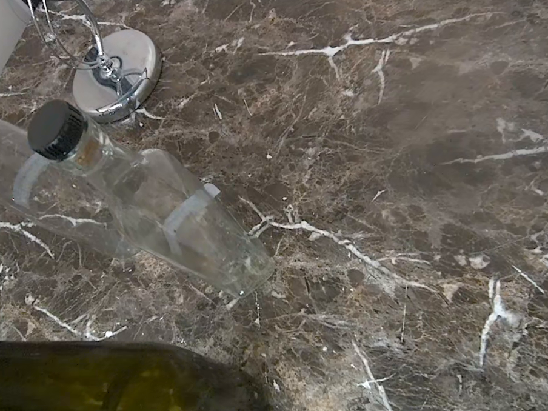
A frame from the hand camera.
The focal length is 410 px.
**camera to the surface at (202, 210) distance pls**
around 28.7 cm

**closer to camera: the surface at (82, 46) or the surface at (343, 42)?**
the surface at (343, 42)

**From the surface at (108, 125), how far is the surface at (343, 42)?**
around 34.6 cm

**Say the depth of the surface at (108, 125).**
around 59.0 cm

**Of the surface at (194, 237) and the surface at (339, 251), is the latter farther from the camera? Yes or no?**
yes

